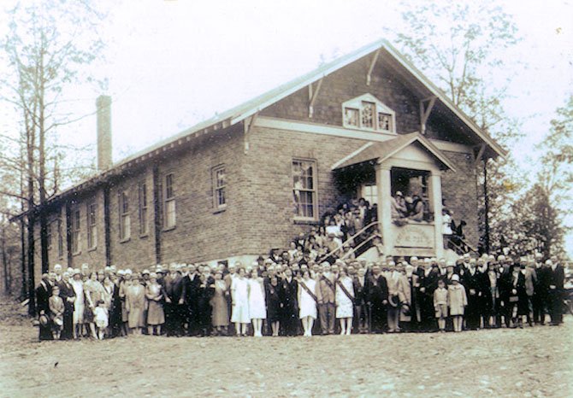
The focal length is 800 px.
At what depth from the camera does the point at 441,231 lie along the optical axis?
75.6ft

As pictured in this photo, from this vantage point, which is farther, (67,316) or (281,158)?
(281,158)

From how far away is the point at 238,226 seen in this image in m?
21.9

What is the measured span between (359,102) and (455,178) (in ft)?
15.1

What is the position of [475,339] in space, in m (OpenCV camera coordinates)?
(3.57, 2.66, 15.20)

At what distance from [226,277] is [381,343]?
196 inches

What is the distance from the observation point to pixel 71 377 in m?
12.0

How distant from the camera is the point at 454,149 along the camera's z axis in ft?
89.9

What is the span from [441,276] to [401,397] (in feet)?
28.3

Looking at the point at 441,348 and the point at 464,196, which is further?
the point at 464,196

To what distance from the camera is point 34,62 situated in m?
22.8

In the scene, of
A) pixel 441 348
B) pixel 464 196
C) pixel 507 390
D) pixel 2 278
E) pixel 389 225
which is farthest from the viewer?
pixel 2 278

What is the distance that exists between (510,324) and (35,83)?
14488 millimetres

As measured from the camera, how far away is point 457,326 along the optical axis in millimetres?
18344

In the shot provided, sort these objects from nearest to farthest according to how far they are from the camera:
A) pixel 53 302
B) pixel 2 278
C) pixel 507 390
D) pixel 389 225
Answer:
pixel 507 390, pixel 53 302, pixel 389 225, pixel 2 278

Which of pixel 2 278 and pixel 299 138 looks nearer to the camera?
pixel 299 138

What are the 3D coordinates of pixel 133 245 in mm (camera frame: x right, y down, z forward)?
(-5381, 1643, 28312)

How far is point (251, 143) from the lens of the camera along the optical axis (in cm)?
2225

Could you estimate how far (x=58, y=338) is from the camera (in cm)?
1762

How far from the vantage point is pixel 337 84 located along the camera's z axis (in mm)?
24656

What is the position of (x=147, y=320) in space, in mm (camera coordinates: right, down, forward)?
(-3217, 2821, 18594)

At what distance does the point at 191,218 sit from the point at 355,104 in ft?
20.2

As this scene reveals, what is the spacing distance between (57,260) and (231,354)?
79.2 feet
